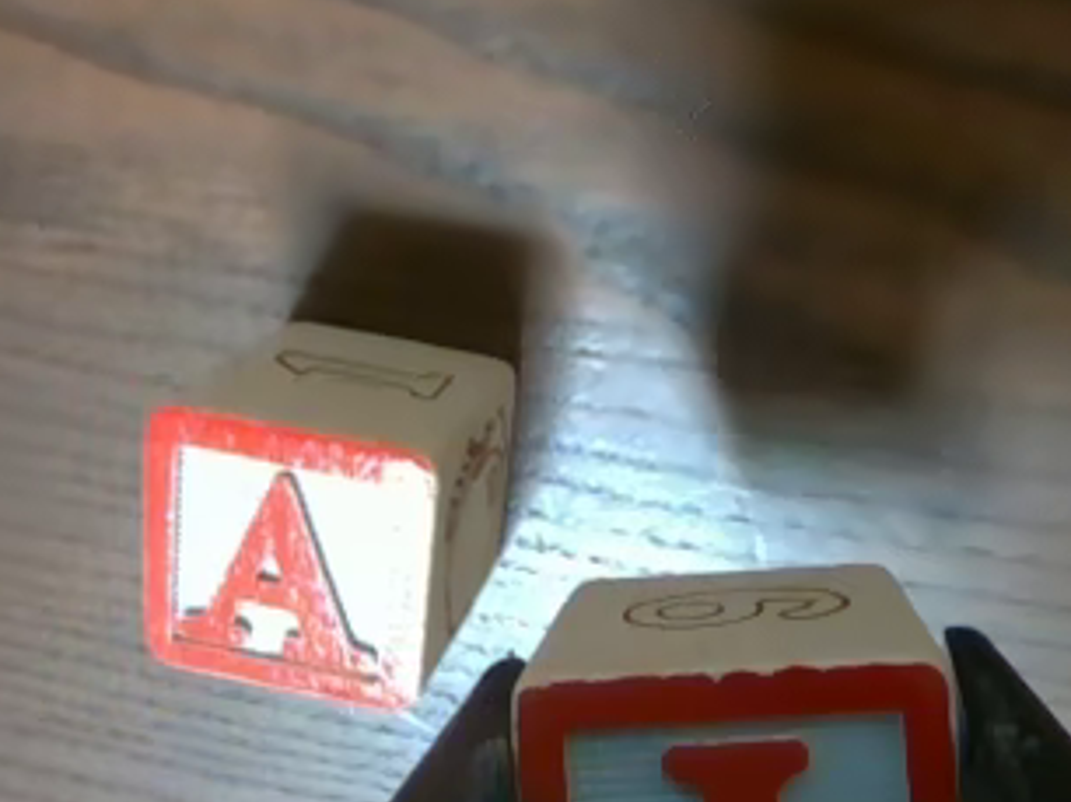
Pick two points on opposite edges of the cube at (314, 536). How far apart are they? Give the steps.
Real size ≈ 3.9 cm
Edge pixels: (287, 688), (351, 333)
Size in pixels = √((351 − 287)² + (688 − 333)²) = 361 px
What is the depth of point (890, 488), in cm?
13.5
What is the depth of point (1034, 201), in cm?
12.5
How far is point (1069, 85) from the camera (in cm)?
12.1
